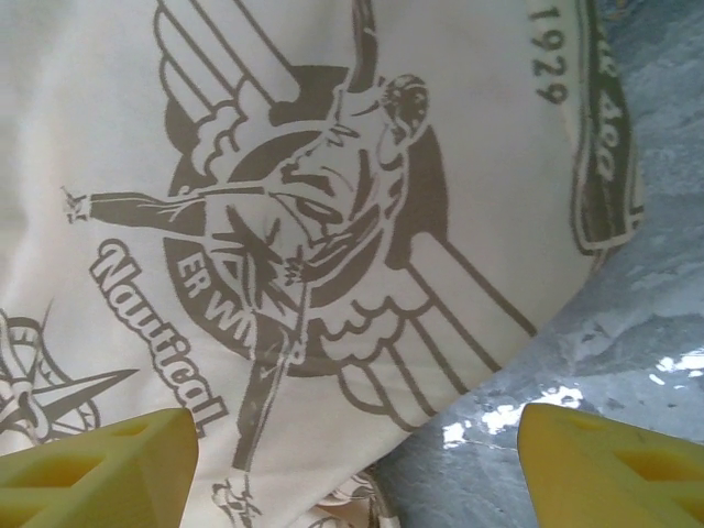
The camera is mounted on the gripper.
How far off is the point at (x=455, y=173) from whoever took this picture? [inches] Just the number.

4.0

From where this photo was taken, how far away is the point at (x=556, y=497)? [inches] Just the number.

3.1

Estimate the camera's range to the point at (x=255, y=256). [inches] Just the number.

4.8

